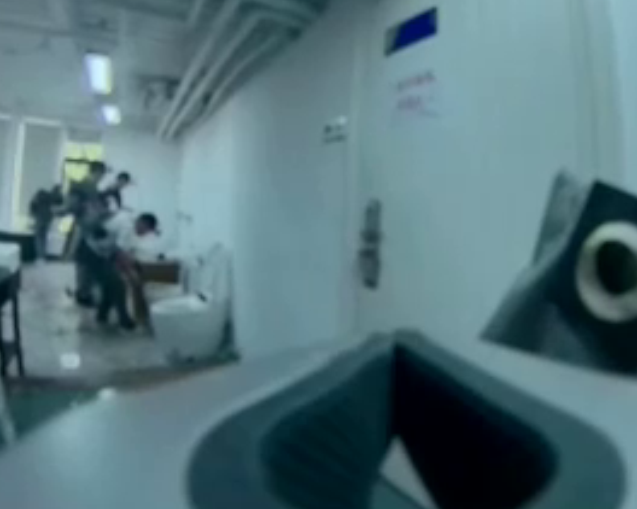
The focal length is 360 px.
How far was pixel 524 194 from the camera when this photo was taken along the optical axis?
81.4 centimetres

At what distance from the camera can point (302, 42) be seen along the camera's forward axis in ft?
6.465

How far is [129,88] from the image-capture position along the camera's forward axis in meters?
3.736

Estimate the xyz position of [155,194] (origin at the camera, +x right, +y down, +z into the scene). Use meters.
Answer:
(-2.191, -0.724, 4.777)

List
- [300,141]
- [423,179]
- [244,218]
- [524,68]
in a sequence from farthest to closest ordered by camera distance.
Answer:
1. [244,218]
2. [300,141]
3. [423,179]
4. [524,68]

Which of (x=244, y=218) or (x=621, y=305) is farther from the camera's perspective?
(x=244, y=218)

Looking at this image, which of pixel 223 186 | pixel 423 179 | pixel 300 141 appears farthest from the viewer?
pixel 223 186

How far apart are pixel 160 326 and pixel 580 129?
3.253 metres

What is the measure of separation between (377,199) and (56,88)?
14.481 ft

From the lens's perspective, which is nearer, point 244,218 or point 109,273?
point 244,218

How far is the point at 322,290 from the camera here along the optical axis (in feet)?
5.910

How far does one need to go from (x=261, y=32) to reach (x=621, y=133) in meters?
2.376

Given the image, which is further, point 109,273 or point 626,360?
point 109,273

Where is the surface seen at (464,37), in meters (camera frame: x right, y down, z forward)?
(0.436, -0.654, 0.907)

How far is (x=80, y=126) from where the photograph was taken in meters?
4.170

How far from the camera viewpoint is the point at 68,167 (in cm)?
445.8

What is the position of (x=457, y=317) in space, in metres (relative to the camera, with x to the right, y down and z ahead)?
(0.403, 0.200, 1.053)

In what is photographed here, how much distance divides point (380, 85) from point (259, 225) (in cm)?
153.4

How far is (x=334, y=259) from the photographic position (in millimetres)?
1684

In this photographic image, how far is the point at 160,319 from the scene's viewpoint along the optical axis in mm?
3110

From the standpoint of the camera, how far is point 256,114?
8.816ft

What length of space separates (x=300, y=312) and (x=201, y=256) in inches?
77.40

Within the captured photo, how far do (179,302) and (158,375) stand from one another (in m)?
0.825
